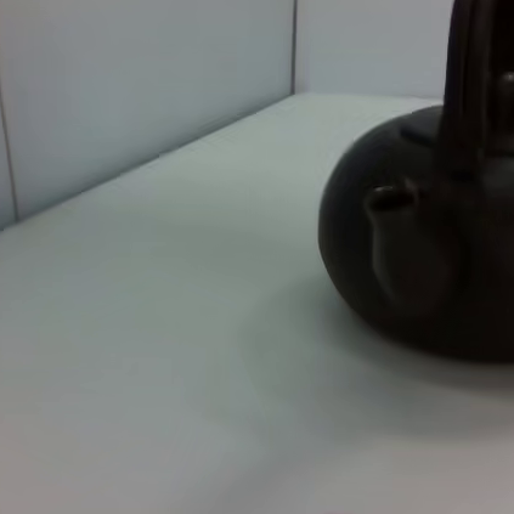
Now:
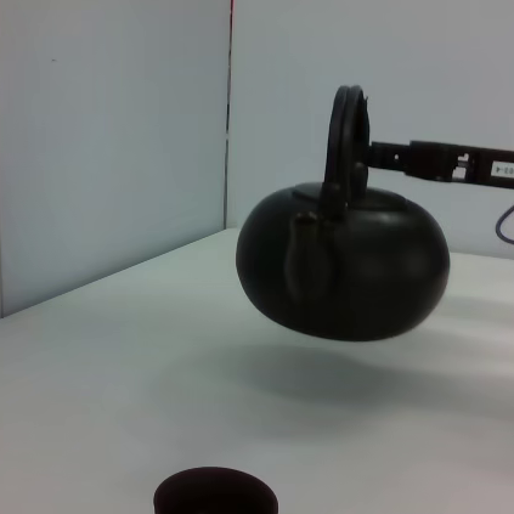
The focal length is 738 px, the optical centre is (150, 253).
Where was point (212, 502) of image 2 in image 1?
out of view
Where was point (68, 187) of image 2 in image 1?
[93, 48]
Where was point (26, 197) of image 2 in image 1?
[36, 63]
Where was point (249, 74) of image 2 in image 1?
out of view
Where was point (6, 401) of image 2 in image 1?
[12, 351]
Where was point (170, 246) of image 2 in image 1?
[227, 119]
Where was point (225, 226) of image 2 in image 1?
[294, 91]
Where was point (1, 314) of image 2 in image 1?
[16, 216]
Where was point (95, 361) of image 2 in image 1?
[134, 285]
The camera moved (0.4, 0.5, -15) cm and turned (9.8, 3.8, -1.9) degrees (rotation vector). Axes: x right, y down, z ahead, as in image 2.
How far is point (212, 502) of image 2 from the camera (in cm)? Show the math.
Same point in image 1: out of view, so can't triangulate
Depth by eye ≈ 32.6 cm
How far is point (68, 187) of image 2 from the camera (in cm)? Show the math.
Same point in image 1: (93, 48)
Lens distortion: small
Corrected for the turn = (93, 48) rotated by (-9.8, -3.8, 1.9) degrees = (51, 176)
Parallax in x = 51 - 68 = -17 px
Pixels from centre = 51 - 150 = -99 px
Depth = (focal length * move right - pixels from centre * move ahead) / parallax = (738 * 0.4 - (-99) * (-15)) / (-17) = (295.2 - 1485) / (-17) = -1189.8 / (-17) = 70.0 cm
